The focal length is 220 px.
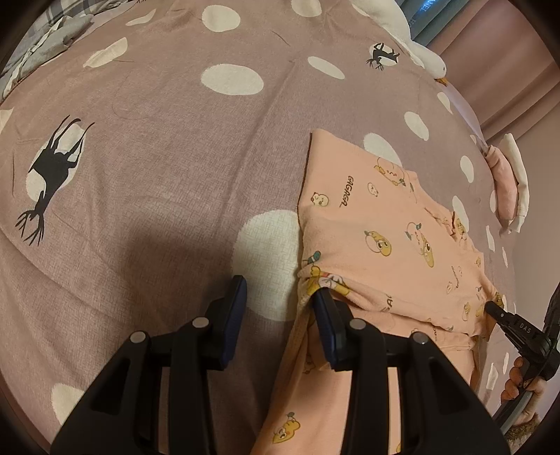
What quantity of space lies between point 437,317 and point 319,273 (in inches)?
5.47

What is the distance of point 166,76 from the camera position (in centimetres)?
15.0

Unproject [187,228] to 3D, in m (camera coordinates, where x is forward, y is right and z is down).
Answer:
(0.114, -0.053, -0.001)

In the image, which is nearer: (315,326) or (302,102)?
(315,326)

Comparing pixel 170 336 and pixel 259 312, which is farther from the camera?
pixel 259 312

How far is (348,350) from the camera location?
69 mm

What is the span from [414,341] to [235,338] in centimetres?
7.3

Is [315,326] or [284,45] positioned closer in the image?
[315,326]

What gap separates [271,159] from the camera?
0.155 metres

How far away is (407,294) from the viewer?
13.3 centimetres

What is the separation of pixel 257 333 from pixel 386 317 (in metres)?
0.092

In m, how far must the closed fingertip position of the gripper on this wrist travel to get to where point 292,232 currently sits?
0.034

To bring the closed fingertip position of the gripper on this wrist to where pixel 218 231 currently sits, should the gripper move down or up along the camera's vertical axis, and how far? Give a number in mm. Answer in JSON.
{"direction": "up", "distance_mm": 33}

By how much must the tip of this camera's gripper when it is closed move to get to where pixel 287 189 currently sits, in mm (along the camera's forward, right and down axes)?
(19, 5, -63)

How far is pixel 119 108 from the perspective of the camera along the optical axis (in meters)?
0.120

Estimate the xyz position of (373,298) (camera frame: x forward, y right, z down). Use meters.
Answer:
(0.113, 0.054, 0.040)

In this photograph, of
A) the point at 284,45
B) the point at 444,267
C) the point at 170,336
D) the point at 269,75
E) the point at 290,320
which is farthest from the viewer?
the point at 284,45

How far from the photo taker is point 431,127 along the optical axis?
12.94 inches

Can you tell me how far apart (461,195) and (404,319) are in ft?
1.081

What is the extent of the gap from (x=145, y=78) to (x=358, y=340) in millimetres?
260

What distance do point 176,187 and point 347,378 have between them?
16.1 centimetres

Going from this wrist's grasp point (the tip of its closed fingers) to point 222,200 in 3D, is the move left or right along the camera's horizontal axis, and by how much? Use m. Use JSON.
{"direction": "left", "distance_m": 0.036}

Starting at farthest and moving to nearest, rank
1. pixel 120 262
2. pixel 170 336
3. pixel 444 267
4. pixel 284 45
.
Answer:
pixel 284 45 → pixel 444 267 → pixel 120 262 → pixel 170 336

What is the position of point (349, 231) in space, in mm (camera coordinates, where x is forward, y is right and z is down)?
(135, 44, 2)

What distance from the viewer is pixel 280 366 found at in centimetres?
10.2

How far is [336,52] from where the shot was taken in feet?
0.956

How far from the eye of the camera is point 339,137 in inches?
7.92
